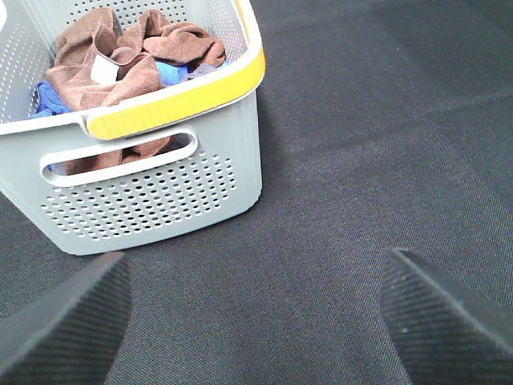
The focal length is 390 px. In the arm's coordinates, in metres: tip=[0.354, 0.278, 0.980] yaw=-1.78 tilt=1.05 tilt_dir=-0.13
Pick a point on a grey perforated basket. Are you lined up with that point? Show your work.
Grey perforated basket: pixel (161, 201)
Spot straight below the gripper: below the picture
Offset right in the picture ≈ -0.110 m
Offset up in the picture ≈ 0.165 m
Picture right, in the arm's axes = (cos(yaw), sin(yaw)) = (cos(-1.78), sin(-1.78)) = (-0.208, -0.978)
Picture up, in the arm's axes = (-sin(yaw), cos(yaw)) = (0.978, -0.208)
Move = offset right · picture right + offset up · picture up = -0.110 · (-0.208, -0.978) + 0.165 · (0.978, -0.208) = (0.184, 0.073) m
Goal = tip + move = (0.354, 0.278) + (0.184, 0.073) = (0.538, 0.351) m
Distance to move = √(0.184² + 0.073²) = 0.198 m
Lined up (within 0.02 m)? 0.198 ≥ 0.02, so no
